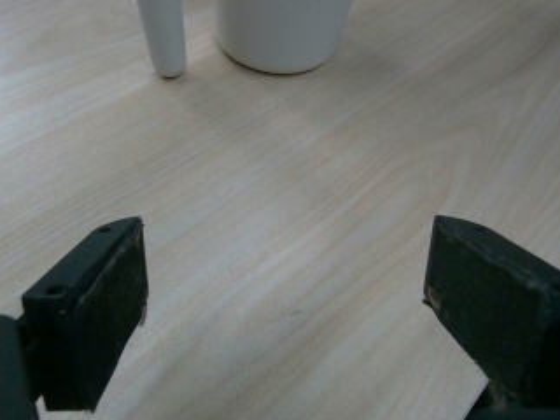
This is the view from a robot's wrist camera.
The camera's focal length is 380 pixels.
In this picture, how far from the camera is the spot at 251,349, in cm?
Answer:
Approximately 12.5 cm.
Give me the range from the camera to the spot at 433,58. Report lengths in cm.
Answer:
About 22.9 cm.
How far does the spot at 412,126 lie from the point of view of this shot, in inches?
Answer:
Looks like 7.6 in.
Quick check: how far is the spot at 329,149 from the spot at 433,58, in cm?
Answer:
The distance is about 10.4 cm.
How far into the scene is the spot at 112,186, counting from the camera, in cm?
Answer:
Roughly 15.4 cm.
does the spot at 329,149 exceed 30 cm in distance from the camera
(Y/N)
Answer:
N
